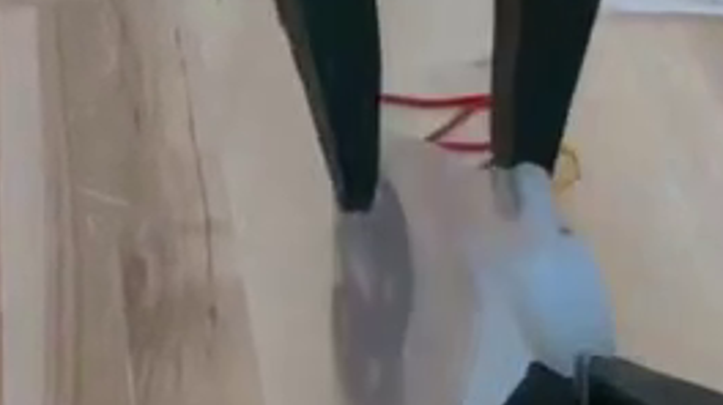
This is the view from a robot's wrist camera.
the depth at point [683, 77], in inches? About 15.6 in.
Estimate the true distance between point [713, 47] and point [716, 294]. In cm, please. About 13.3 cm.
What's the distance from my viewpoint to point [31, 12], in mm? About 430 mm.
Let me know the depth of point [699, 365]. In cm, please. About 32.1 cm.
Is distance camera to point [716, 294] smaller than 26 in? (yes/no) Yes.
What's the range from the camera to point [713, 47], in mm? About 406 mm.
